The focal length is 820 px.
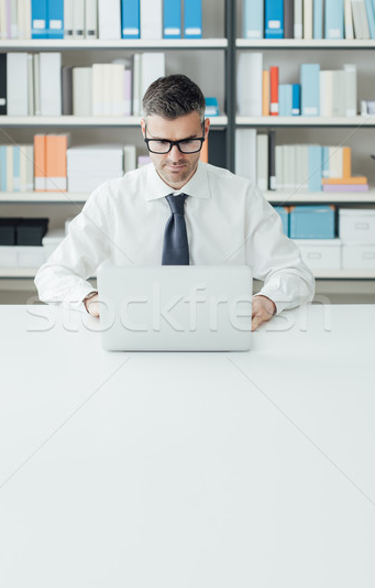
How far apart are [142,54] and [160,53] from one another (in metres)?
0.08

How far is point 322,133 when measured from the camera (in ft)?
13.2

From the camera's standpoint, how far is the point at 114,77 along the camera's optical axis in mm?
3604

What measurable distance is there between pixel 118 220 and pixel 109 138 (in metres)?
2.11

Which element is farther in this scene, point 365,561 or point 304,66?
point 304,66

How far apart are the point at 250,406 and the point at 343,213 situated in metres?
2.64

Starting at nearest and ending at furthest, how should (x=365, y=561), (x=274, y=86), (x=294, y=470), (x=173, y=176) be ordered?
(x=365, y=561), (x=294, y=470), (x=173, y=176), (x=274, y=86)

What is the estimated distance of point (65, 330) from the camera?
1644mm

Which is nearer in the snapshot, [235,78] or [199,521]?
[199,521]

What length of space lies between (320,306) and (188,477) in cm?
90

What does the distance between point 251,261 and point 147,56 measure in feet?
5.75

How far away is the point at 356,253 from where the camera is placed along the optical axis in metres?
3.75

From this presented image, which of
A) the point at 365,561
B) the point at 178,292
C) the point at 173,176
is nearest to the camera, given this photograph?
the point at 365,561

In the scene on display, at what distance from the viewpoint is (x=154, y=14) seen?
11.6 feet

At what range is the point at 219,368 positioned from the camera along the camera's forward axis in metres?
1.42

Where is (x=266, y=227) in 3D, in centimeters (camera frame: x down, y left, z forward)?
(-17, -20, 209)

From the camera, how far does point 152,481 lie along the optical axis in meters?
0.98

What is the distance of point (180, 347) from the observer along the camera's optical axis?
1.50m

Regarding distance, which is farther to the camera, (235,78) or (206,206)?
(235,78)

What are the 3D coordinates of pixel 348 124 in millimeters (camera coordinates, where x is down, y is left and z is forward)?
(-748, -712, 3658)

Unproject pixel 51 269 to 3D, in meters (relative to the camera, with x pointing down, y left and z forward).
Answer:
(-0.06, 0.31, 1.89)

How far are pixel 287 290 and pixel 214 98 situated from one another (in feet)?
7.25

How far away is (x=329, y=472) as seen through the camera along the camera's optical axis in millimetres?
1006
